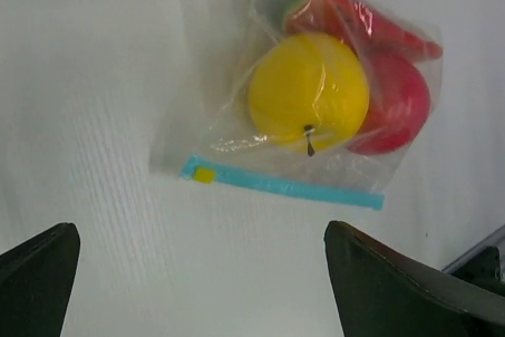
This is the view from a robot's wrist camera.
Query: What is the distance between the light blue zip strip near (227, 174) and the yellow fruit near (309, 94), measured point to point? Report lengths in cm. Number only.
Result: 7.6
Query: how wide the yellow fruit near (309, 94) is? Report lengths in cm. Number only.
Result: 7.5
